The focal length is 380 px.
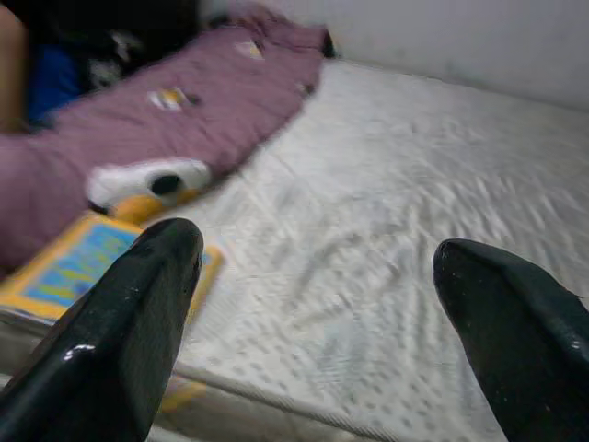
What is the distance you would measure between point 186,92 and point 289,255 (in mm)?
586

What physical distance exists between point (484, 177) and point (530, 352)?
83.6 centimetres

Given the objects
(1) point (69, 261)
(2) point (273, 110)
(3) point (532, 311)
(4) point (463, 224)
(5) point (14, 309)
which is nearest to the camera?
(3) point (532, 311)

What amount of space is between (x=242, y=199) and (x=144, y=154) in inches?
7.97

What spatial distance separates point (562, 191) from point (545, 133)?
372 mm

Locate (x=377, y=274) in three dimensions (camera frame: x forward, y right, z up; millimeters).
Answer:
(518, 113, -77)

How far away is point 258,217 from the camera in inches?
23.29

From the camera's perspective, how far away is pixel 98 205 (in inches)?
20.26

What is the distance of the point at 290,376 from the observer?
0.382 meters

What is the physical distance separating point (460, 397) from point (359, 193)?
385 millimetres

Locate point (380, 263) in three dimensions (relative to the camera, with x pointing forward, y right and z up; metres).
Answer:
(0.538, 0.121, -0.064)

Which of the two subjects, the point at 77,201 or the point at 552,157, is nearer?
the point at 77,201

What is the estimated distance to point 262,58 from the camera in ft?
3.892

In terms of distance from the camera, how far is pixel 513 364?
0.226ft

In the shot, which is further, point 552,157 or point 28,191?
point 552,157

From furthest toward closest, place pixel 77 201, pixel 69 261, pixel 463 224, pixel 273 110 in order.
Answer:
1. pixel 273 110
2. pixel 463 224
3. pixel 77 201
4. pixel 69 261

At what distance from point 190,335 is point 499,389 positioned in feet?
1.244

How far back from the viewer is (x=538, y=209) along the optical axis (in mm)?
725

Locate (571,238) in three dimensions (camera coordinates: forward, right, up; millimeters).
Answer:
(656, 488, -35)

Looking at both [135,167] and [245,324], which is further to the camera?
[135,167]

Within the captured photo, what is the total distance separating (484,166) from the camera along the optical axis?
84.8 centimetres

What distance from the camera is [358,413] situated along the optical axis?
359 millimetres

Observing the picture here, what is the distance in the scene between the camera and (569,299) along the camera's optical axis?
6.5cm
